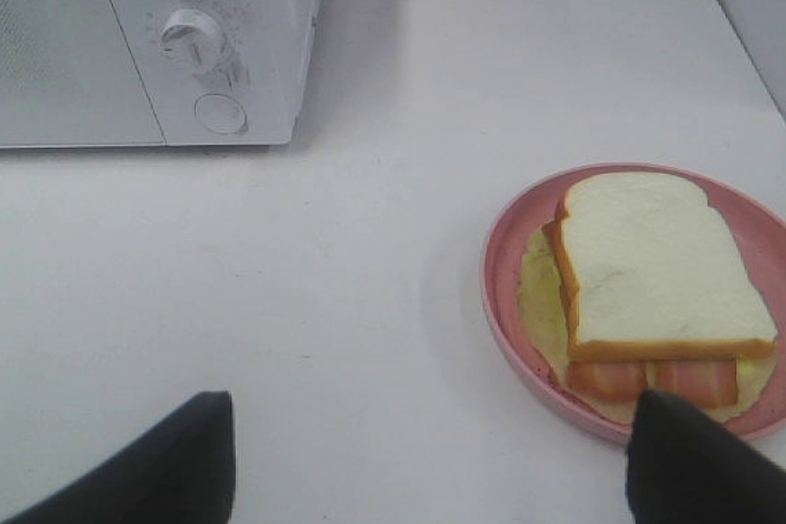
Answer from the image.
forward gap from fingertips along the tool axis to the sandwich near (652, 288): 0.251 meters
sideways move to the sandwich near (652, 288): right: 0.127 meters
